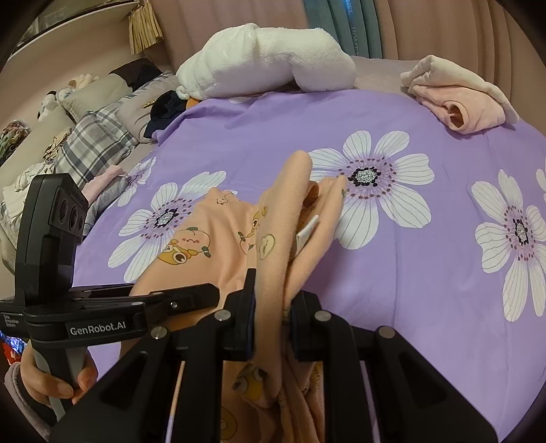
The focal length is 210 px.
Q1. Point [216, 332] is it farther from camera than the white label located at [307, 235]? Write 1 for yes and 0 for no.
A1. 0

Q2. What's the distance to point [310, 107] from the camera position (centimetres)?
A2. ~40.3 cm

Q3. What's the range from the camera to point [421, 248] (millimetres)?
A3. ~193 mm

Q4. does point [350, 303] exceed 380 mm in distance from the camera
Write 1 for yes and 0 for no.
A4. 0

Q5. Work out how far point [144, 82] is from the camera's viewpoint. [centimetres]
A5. ~86.5 cm

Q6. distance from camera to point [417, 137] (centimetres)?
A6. ~29.2 cm

